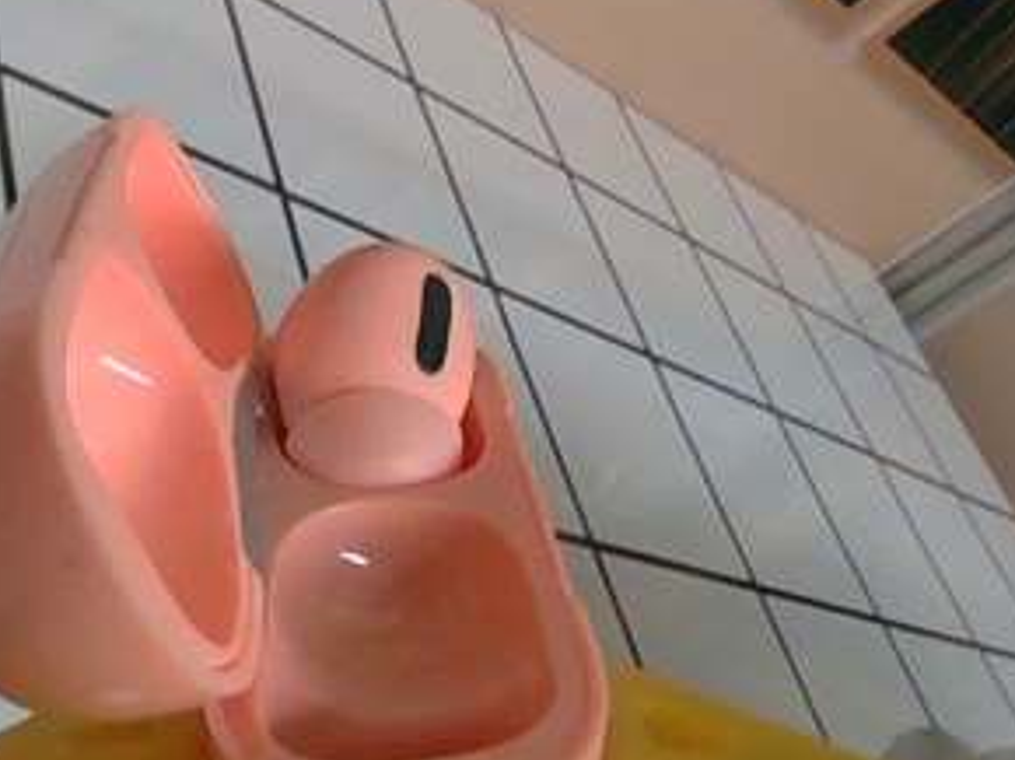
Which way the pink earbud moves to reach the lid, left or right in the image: left.
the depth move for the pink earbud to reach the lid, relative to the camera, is closer
